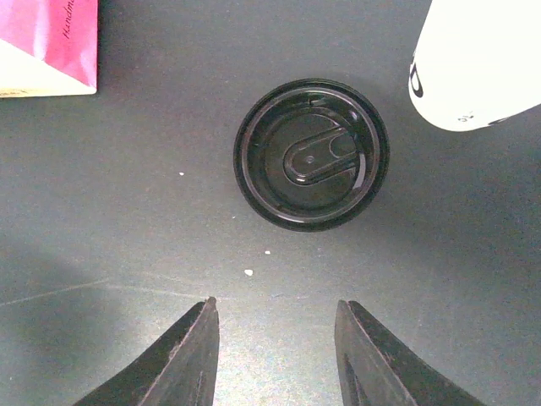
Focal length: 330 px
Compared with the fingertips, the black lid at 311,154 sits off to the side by 2.2 cm right.
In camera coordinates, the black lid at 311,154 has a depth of 20.5 cm.
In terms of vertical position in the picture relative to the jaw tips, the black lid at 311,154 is further up.
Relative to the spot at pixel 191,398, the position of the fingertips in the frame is higher.
